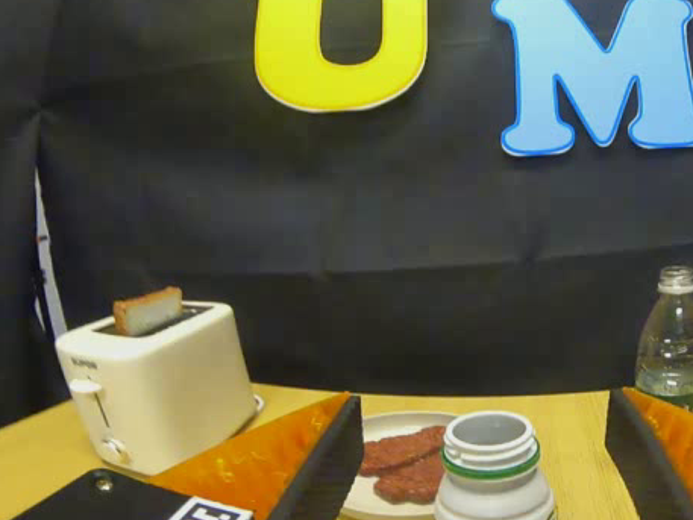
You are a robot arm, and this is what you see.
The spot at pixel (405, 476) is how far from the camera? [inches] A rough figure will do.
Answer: 16
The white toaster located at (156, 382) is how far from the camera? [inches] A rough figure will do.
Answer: 16
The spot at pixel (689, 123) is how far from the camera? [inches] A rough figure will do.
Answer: 25
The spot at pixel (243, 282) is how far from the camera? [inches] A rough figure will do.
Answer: 31
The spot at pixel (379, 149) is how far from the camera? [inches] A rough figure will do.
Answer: 29
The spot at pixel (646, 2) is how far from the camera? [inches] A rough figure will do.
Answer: 24
